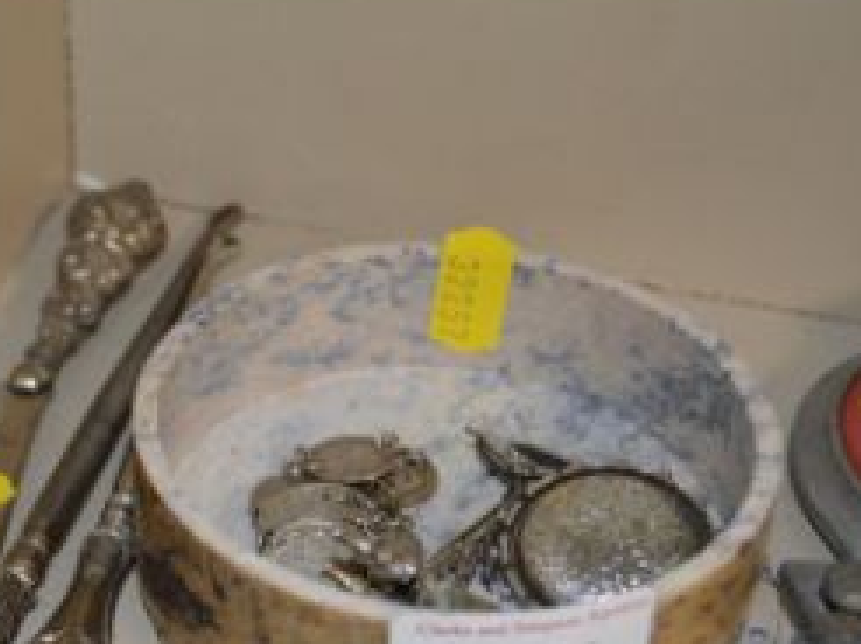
Camera-to-round stone bowl near (428, 400) range? In cm, please. Just the number.
Answer: 61.3
How far does point (677, 19) lie from the point of view of this shot? In cm, please. Just the number.
Answer: 62.1
the depth at point (274, 428)? In cm, please. Just the number.
Answer: 60.8
What depth would a depth sensor at the camera report for point (376, 281)? In cm, please. Just the number.
Answer: 60.3
